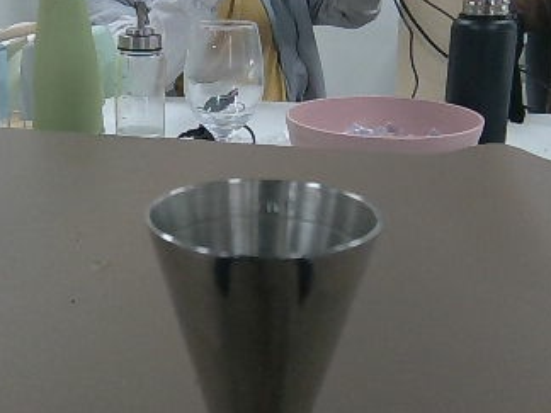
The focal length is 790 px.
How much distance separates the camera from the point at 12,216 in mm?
489

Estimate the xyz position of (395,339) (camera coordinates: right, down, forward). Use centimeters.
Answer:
(5.2, 5.8, 35.4)

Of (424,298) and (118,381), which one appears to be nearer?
(118,381)

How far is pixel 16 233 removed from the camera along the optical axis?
18.14 inches

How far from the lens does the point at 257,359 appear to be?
0.150m

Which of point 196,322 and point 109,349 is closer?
point 196,322

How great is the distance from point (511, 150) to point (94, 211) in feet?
1.099

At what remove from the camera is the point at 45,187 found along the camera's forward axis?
1.794 feet

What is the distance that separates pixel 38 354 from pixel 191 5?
103.0cm

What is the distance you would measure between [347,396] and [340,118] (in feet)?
1.997

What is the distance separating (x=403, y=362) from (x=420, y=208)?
19.8 cm

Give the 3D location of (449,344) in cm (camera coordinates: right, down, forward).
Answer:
(7.4, 5.9, 35.1)

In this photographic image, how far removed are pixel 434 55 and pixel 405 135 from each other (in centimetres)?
36.5

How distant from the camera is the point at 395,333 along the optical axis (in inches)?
14.15

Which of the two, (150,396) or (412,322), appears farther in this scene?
(412,322)

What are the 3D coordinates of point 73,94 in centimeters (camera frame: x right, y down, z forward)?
(-19.5, -10.9, 74.8)

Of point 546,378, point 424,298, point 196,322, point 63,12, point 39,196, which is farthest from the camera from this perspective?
point 63,12

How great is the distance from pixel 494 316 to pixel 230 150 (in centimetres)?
32.0

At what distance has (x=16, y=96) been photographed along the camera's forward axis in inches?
33.95

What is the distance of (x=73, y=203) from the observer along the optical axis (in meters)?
0.517

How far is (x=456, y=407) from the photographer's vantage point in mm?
306

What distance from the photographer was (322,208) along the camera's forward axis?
0.177 m

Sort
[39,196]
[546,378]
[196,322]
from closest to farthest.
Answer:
[196,322] < [546,378] < [39,196]
